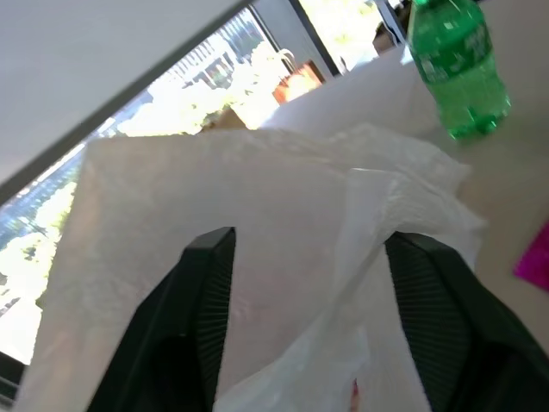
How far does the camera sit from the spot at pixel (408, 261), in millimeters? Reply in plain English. Relative to the camera, the spot at pixel (408, 261) sits at a depth of 85 millimeters.
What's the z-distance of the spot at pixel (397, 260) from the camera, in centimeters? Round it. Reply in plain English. The spot at pixel (397, 260) lies at roughly 9 centimeters from the camera.
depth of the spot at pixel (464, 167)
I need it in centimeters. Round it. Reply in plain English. The depth of the spot at pixel (464, 167) is 27 centimeters.
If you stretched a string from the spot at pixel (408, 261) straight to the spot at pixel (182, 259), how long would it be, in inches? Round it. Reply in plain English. The spot at pixel (182, 259) lies at a distance from the spot at pixel (408, 261) of about 2 inches.
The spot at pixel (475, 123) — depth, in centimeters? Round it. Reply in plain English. The spot at pixel (475, 123) lies at roughly 30 centimeters from the camera.
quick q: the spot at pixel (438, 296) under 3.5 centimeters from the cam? Nope
